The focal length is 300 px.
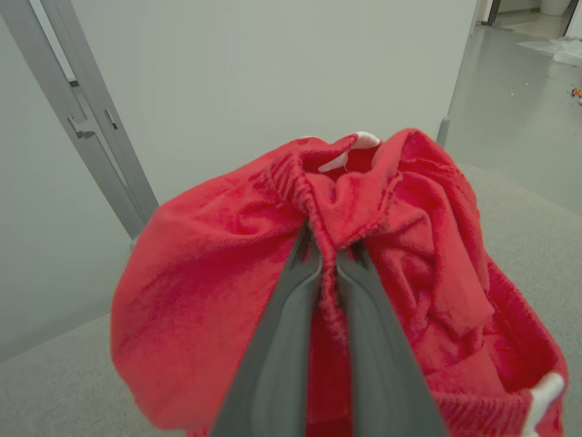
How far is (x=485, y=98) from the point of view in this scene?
1.953 meters

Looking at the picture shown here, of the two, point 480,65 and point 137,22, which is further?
point 480,65

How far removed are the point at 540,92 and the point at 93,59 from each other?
2.787 m

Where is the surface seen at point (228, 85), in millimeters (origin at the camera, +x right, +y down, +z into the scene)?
(-118, -254, 570)

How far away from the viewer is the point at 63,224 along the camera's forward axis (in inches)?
21.85

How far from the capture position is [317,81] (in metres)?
0.661

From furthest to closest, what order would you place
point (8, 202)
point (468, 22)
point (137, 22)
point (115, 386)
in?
point (468, 22), point (8, 202), point (137, 22), point (115, 386)

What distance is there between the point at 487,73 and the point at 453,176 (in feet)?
9.659

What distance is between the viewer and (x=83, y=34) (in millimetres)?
428

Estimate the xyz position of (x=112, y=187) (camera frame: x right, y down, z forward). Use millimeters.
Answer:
(-325, -57, 565)

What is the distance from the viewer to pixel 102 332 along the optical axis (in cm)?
34.8

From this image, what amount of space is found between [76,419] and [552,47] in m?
4.364

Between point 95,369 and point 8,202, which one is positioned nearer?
point 95,369

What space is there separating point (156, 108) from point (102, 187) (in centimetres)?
17.3

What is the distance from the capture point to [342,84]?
2.302ft

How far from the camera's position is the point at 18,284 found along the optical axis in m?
0.572

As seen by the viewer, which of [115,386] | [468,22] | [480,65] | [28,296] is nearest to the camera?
[115,386]

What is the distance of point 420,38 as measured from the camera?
75.2 centimetres

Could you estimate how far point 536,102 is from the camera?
1.911 metres

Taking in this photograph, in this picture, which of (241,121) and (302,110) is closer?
(241,121)

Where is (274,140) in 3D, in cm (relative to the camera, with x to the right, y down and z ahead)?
(-3.7, -18.0, 68.8)

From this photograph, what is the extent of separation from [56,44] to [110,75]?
73 millimetres

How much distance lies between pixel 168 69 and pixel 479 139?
1.618m
